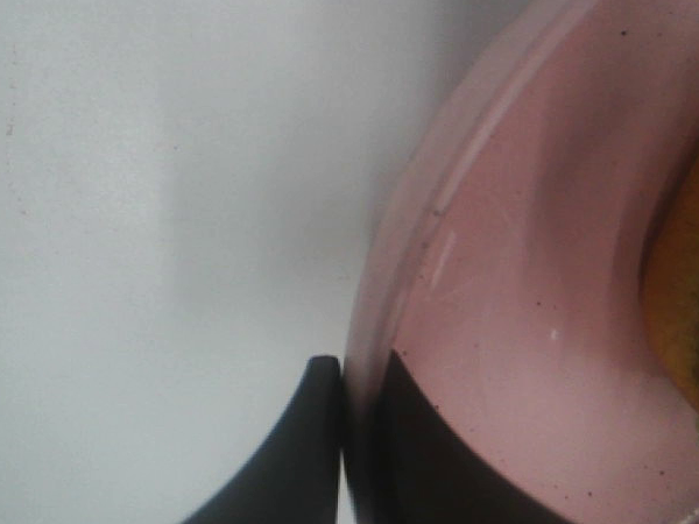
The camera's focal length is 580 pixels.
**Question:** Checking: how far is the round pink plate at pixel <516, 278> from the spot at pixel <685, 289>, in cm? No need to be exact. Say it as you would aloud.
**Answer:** Four centimetres

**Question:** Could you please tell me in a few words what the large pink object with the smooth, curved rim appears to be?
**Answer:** A round plate or dish

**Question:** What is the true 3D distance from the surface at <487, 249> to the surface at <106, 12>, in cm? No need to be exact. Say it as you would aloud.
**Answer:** Ten centimetres

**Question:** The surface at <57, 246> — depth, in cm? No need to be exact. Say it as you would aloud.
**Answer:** Fifteen centimetres

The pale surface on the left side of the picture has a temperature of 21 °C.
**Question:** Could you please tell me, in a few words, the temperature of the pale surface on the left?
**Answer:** 21 °C

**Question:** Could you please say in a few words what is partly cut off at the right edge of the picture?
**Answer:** A rounded golden-orange object

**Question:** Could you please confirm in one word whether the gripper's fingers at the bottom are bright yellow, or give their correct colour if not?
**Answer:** Black

